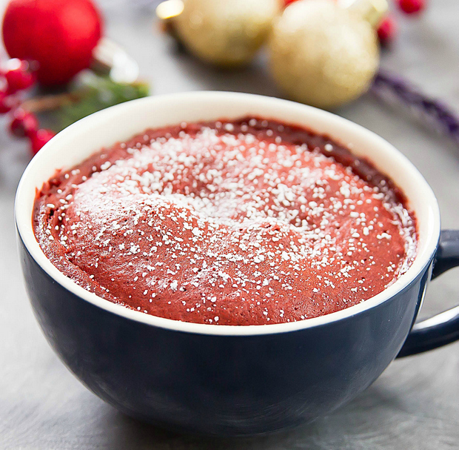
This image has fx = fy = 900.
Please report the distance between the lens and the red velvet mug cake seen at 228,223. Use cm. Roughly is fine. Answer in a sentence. Along the camera's viewing axis, the red velvet mug cake seen at 228,223 is 24 cm out.
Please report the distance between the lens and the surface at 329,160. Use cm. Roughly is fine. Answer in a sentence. Along the camera's viewing axis, the surface at 329,160 is 27 cm out.
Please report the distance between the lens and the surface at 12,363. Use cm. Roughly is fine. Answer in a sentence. Along the camera's viewing axis, the surface at 12,363 is 27 cm out.
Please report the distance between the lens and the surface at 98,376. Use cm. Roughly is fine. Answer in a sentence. Along the camera's viewing axis, the surface at 98,376 is 22 cm out.
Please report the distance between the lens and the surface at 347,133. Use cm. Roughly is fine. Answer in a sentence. Along the camera's viewing axis, the surface at 347,133 is 27 cm out.
